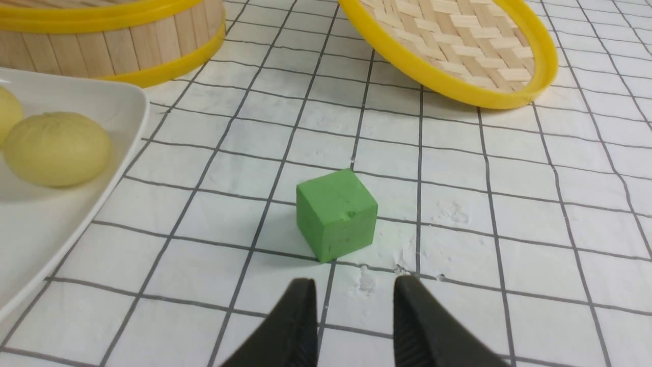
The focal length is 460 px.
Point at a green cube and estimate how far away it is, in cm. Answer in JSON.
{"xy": [336, 214], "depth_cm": 24.6}
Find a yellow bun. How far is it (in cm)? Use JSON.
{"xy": [57, 148], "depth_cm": 26.0}
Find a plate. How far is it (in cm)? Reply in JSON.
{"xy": [122, 102], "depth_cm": 32.9}
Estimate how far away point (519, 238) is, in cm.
28.6
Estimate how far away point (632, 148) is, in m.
0.358
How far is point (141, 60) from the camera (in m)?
0.365
